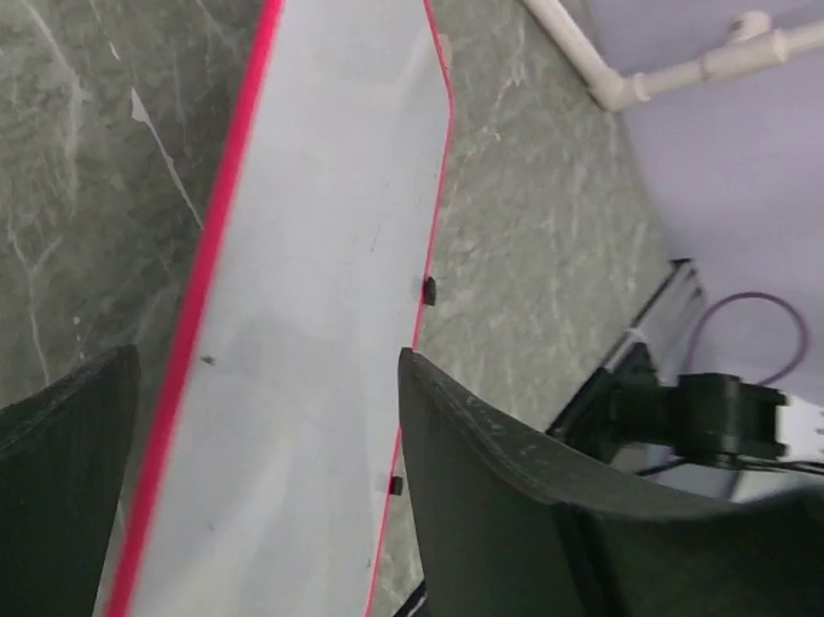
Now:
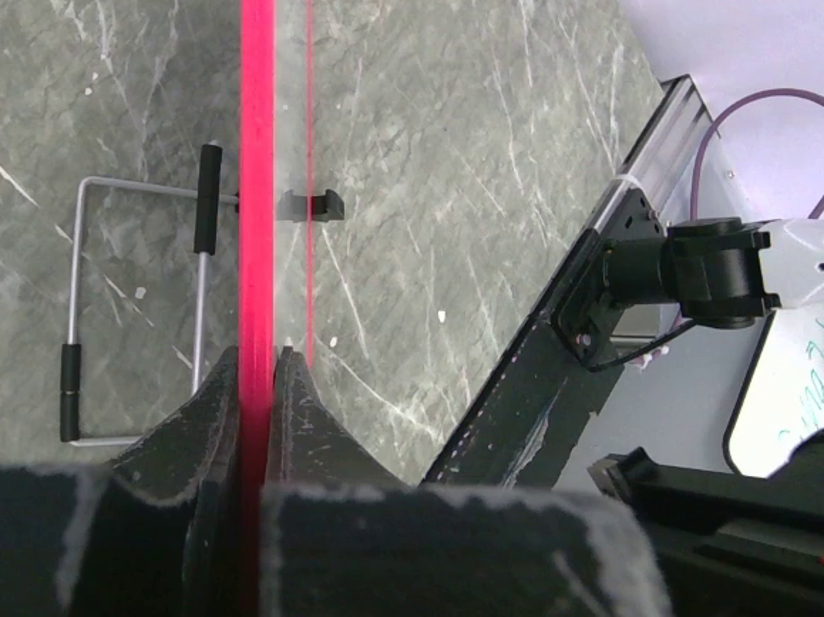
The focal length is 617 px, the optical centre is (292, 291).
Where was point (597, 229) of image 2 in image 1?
[608, 369]
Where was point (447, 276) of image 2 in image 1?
[490, 377]
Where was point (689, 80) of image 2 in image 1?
[691, 264]
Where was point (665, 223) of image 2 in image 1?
[664, 375]
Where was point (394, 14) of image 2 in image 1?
[485, 154]
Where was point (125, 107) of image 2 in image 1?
hidden
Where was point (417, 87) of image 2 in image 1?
[493, 215]
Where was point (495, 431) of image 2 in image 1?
hidden
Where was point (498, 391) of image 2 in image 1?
hidden
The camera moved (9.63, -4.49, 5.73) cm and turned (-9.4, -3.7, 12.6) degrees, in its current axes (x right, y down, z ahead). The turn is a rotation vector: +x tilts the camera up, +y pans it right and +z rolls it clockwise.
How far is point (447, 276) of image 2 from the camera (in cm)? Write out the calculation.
In image 1: (490, 377)
Lens distortion: small
Corrected for the turn = (490, 377) rotated by (9.4, 3.7, -12.6) degrees = (537, 226)
Disparity in x = 537 - 447 = 90 px
Pixels from centre = 537 - 292 = 245 px
Depth = (focal length * move right - pixels from centre * move ahead) / disparity = (617 * 9.63 - 245 * 5.73) / 90 = (5941.71 - 1403.85) / 90 = 4537.86 / 90 = 50.4 cm
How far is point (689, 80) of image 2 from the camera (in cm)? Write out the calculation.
In image 1: (691, 264)
Lens distortion: small
Corrected for the turn = (691, 264) rotated by (9.4, 3.7, -12.6) degrees = (736, 59)
Disparity in x = 736 - 689 = 47 px
Pixels from centre = 736 - 292 = 444 px
Depth = (focal length * move right - pixels from centre * move ahead) / disparity = (617 * 9.63 - 444 * 5.73) / 47 = (5941.71 - 2544.12) / 47 = 3397.59 / 47 = 72.3 cm
